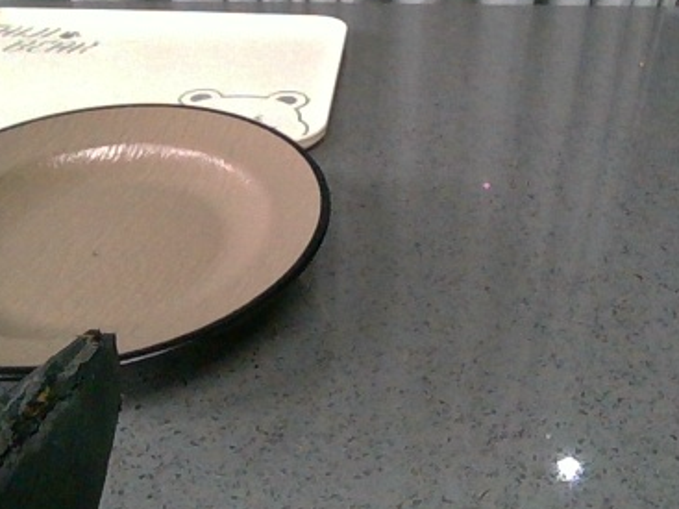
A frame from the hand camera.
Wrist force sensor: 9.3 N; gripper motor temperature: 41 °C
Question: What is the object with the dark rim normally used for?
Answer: It is a plate, normally used for serving or holding food.

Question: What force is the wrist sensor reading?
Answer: 9.3 N

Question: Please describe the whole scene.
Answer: A beige plate with a dark rim sits on a speckled grey surface at the left. Behind it is a cream board with a simple bear drawing and some lettering, and the right side of the surface is mostly empty. A dark, worn piece that is probably part of the gripper shows at the lower left.

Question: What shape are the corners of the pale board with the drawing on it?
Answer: The visible corners of the board are rounded.

Question: How far is the taupe plate at (67, 224) from where the picture was taken, in centimetres? Reply in plain English.
Answer: From where the picture was taken, the taupe plate at (67, 224) is about 39.0 cm away.

Question: i need the depth for the cream tray at (86, 69)
In centimetres, please. Reply in plain English.
Answer: The cream tray at (86, 69) sits 61.0 cm from the camera.

